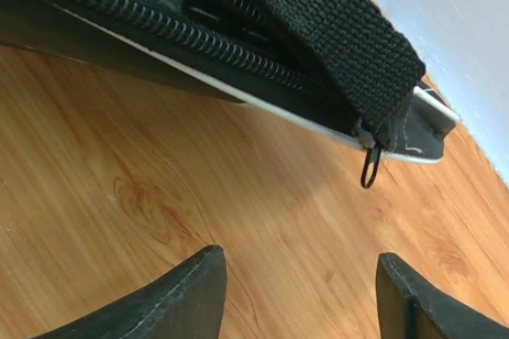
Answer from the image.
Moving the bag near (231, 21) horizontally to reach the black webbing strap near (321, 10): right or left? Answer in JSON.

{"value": "right"}

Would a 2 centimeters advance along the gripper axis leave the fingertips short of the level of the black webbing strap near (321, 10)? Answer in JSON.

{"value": true}

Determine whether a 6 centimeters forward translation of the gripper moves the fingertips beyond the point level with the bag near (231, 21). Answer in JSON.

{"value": true}

